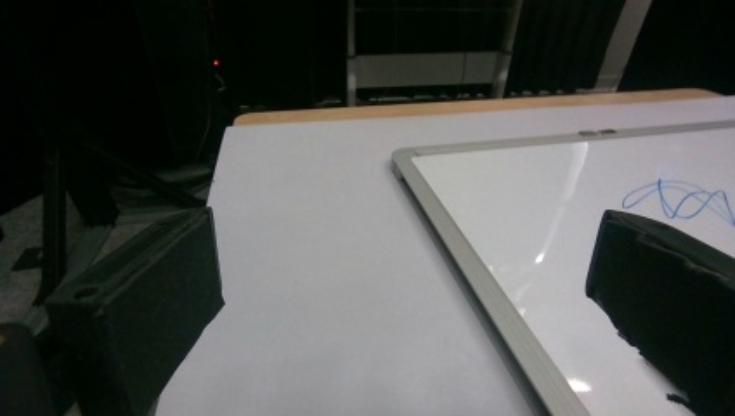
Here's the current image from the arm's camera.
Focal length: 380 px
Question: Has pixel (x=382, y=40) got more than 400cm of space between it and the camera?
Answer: Nope

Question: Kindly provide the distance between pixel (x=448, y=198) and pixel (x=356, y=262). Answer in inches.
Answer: About 4.0in

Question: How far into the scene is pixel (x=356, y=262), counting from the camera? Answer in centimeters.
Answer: About 25.7cm

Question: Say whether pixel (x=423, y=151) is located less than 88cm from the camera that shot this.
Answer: Yep

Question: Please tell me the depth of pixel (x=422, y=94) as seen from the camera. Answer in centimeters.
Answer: About 189.2cm

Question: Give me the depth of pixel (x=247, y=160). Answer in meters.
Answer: About 0.379m

